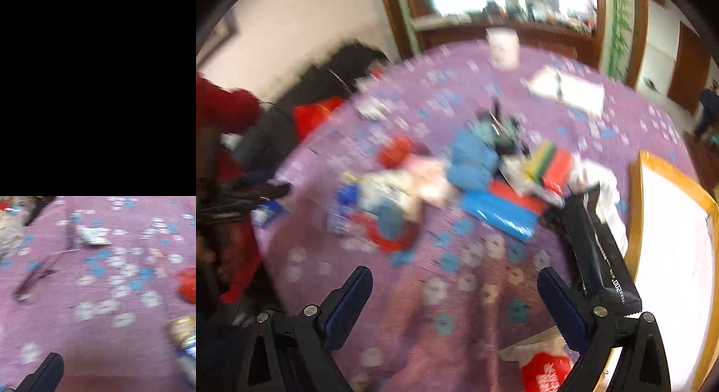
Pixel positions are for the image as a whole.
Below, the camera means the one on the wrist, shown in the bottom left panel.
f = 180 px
Q1. Between the point at (118,304) and the purple flowered tablecloth near (111,309), what's the distance (inches)?
A1. 0.5in.

Q2. Compute the depth of the purple flowered tablecloth near (111,309) in camera coordinates. Measure in inches.
A2. 9.2in.

Q3. Where along the depth axis is the point at (37,299), counting from the camera (inches)?
A3. 10.0in.

